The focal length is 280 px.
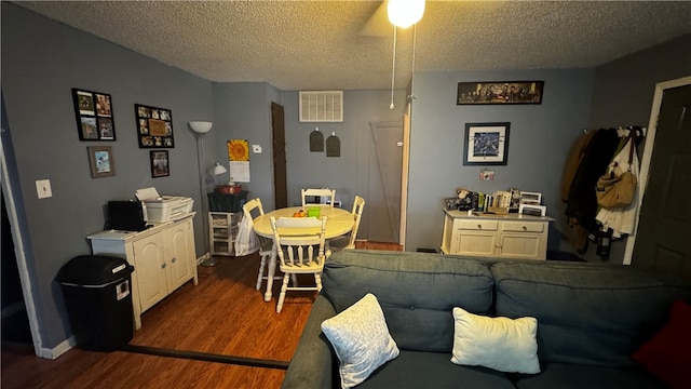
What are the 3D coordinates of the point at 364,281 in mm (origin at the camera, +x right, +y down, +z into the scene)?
(102, 468, 1487)

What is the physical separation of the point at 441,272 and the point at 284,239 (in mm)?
1362

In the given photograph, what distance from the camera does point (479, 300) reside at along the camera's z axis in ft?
4.71

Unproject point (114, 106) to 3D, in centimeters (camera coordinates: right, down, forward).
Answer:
(-200, -76, 239)

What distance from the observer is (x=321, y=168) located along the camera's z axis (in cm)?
444

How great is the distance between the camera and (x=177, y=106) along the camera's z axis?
3139mm

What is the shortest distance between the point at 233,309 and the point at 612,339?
2.64m

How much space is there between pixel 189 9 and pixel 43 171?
4.85 feet

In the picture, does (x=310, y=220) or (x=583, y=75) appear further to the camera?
(x=583, y=75)

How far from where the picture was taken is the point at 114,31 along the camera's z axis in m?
2.12

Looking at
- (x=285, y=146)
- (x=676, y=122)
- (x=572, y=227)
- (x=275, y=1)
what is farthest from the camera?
(x=285, y=146)

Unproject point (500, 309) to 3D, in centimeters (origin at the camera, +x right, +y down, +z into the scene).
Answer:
(80, 59, 142)

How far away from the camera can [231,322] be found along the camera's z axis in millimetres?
2352

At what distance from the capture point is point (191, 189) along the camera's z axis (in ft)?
11.1

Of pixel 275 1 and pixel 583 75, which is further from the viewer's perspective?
pixel 583 75

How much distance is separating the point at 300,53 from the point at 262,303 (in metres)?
2.36

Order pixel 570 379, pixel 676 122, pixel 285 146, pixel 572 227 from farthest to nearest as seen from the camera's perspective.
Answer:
1. pixel 285 146
2. pixel 572 227
3. pixel 676 122
4. pixel 570 379

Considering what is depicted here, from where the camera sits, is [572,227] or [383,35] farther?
[572,227]

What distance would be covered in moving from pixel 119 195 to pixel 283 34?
200 centimetres

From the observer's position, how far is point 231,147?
383 cm

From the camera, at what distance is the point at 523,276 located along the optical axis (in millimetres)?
1455

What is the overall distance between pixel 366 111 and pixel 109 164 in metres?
3.15

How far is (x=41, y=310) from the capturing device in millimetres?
1906
